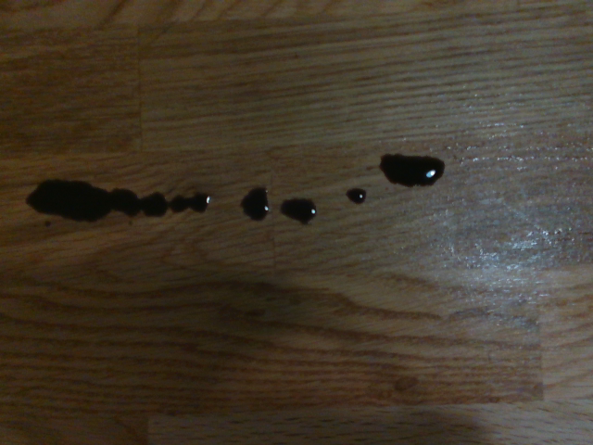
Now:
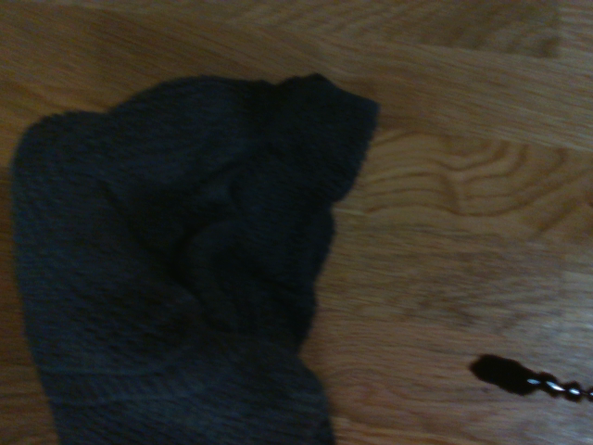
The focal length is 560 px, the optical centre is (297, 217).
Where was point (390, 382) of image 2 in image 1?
out of view
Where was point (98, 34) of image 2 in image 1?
out of view
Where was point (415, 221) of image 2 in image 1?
out of view
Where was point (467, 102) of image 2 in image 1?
out of view
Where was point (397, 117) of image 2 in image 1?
out of view
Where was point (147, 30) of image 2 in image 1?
out of view
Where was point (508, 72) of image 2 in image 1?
out of view
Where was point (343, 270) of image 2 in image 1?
out of view
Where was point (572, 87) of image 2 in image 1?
out of view
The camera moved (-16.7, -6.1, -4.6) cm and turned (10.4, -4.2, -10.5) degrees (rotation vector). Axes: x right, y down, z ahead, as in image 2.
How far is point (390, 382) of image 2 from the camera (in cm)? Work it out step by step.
Same point in image 1: out of view, so can't triangulate
Depth by eye ≈ 27.9 cm
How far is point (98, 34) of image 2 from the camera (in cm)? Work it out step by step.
Same point in image 1: out of view, so can't triangulate
Depth by eye ≈ 31.6 cm
